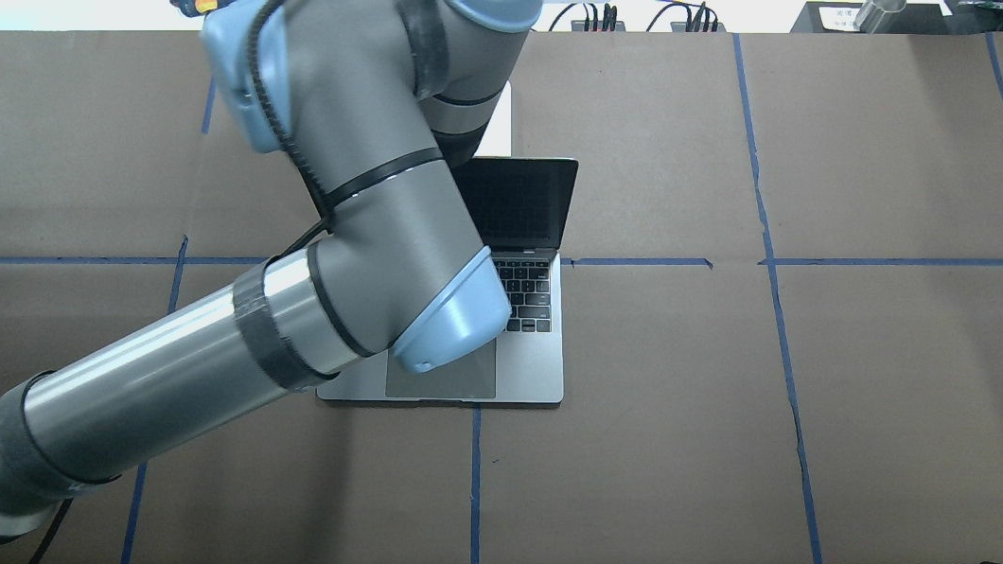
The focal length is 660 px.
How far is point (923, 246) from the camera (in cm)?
90.9
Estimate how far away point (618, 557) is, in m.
0.76
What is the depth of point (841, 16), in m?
1.10
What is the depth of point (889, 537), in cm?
77.6
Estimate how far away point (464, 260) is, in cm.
36.1
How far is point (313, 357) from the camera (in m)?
0.38
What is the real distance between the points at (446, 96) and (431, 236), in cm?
12.8
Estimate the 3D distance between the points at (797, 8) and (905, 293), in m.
0.61
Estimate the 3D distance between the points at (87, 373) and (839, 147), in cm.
99.4
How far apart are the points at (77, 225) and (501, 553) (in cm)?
72.1
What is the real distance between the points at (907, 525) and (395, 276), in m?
0.74
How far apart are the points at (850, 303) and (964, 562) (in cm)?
33.4
